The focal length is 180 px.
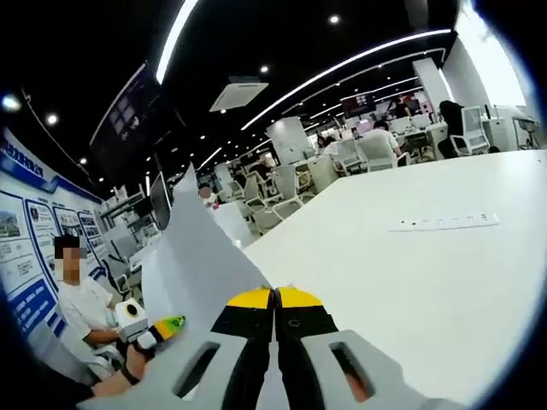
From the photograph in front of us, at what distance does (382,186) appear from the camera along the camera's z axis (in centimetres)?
63.2

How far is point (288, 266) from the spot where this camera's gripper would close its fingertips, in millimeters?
305

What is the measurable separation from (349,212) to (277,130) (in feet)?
15.94

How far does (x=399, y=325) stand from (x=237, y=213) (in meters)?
2.08

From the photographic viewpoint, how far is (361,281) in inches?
10.58

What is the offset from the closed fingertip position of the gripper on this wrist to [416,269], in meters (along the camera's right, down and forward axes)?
(0.230, 0.050, 0.091)

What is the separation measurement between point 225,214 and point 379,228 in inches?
72.62

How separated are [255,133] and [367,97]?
3.56 m

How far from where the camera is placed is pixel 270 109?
461.6 centimetres

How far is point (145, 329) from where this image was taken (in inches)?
7.68

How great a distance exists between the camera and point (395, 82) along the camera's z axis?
3809 mm

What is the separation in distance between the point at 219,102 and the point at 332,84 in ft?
11.16

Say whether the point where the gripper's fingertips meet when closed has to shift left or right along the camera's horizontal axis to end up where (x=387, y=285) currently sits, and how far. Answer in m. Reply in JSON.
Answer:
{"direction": "right", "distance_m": 0.173}

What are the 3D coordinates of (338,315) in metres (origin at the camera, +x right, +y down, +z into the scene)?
(0.098, 0.165, 0.225)

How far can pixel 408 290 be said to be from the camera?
0.635 feet

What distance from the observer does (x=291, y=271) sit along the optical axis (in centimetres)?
39.6

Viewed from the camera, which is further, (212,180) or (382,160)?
(212,180)

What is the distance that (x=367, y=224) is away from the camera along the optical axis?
43.7cm

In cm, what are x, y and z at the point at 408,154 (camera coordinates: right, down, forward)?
(169.6, -67.0, 172.8)

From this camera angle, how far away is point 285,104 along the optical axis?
471.8cm

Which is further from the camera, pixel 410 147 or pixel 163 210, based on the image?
pixel 410 147

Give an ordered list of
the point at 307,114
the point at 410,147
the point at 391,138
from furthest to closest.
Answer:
the point at 307,114
the point at 410,147
the point at 391,138

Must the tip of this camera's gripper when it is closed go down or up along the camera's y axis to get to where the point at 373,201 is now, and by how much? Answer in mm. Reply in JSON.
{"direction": "up", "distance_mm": 76}

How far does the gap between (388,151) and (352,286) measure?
2.15m

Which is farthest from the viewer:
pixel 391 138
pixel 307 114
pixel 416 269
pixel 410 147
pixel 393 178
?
pixel 307 114

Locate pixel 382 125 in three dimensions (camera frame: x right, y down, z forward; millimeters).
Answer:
(1453, -1086, 1901)
